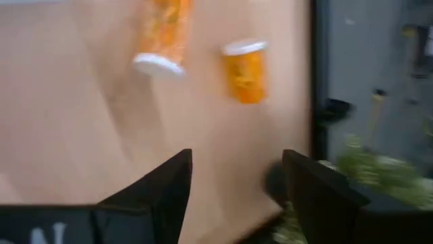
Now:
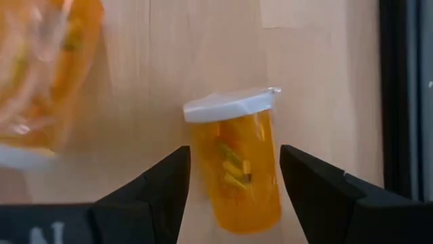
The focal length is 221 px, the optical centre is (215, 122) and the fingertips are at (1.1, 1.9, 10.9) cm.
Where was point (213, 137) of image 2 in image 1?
[238, 63]
